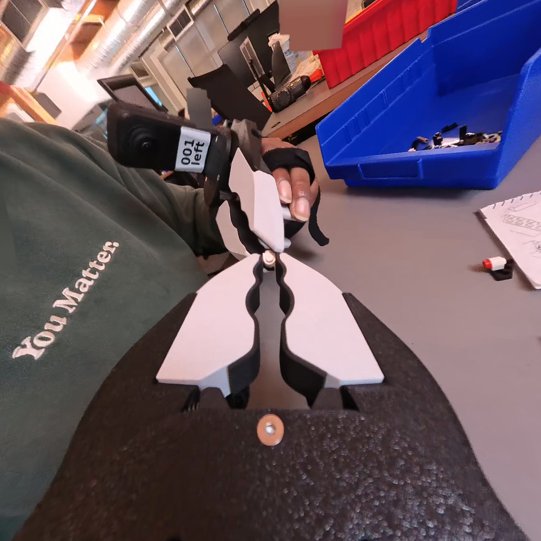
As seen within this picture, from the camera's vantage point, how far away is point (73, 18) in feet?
9.323

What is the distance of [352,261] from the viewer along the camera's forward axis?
254mm

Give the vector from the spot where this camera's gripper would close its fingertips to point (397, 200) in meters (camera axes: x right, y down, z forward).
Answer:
(0.159, -0.080, 0.140)

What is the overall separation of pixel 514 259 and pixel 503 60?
377mm

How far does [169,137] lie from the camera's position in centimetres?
19.2

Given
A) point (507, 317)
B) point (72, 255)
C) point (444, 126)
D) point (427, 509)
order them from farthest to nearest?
point (444, 126), point (72, 255), point (507, 317), point (427, 509)

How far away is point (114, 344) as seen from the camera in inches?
8.15

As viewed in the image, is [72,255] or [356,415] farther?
[72,255]

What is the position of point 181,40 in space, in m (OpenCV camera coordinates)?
(-1.950, -5.022, 4.949)

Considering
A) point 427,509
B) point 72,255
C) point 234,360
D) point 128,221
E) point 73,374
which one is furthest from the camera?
point 128,221

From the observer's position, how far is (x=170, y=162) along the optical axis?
0.680ft

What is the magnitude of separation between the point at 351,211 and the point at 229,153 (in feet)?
0.650

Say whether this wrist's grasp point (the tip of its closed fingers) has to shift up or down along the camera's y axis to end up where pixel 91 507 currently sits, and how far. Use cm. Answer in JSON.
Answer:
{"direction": "down", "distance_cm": 4.9}

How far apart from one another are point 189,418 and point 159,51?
7.340m

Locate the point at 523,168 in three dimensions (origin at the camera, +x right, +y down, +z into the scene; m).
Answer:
(0.247, -0.099, 0.222)

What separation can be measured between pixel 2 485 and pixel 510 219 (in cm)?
40.6

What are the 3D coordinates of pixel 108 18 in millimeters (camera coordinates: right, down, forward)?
(-2739, -4263, 3835)

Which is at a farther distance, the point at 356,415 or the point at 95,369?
the point at 95,369

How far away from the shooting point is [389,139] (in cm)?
38.8

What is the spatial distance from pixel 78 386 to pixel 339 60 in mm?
846

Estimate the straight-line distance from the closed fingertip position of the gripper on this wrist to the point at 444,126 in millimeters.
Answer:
365

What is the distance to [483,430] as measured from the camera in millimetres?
123

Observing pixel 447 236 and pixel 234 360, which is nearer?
pixel 234 360

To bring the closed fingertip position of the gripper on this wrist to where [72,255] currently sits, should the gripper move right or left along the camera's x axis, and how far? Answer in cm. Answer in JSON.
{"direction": "left", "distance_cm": 18.5}

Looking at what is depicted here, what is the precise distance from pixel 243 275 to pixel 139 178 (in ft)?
1.155

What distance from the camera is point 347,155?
1.164 feet

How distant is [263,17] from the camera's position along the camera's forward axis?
13.596 feet
